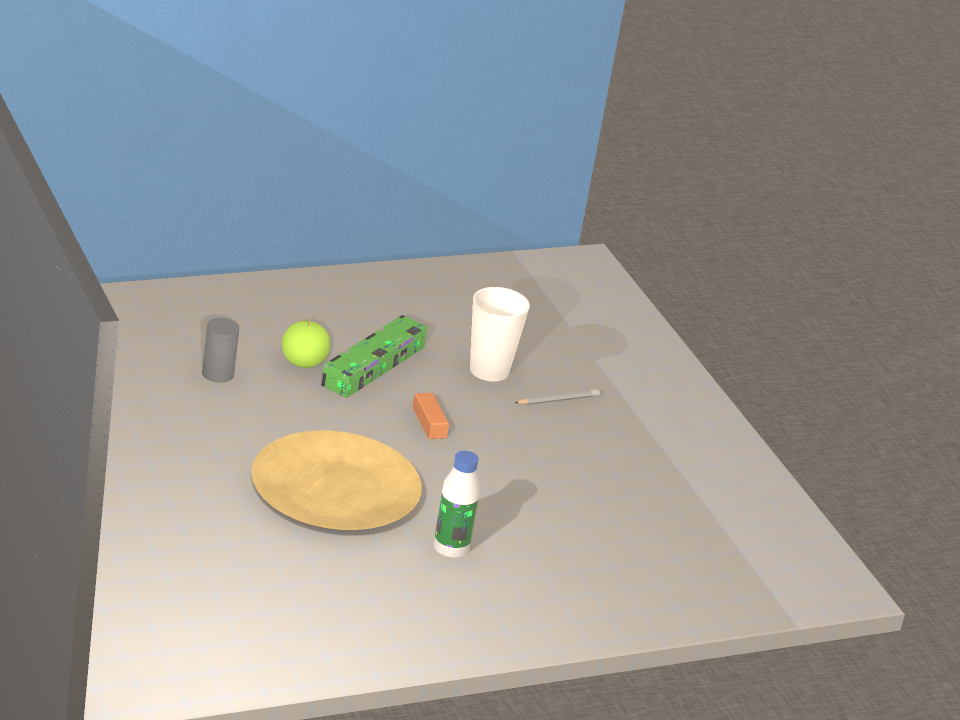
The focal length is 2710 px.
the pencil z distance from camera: 12 ft
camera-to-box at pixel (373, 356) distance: 12 ft
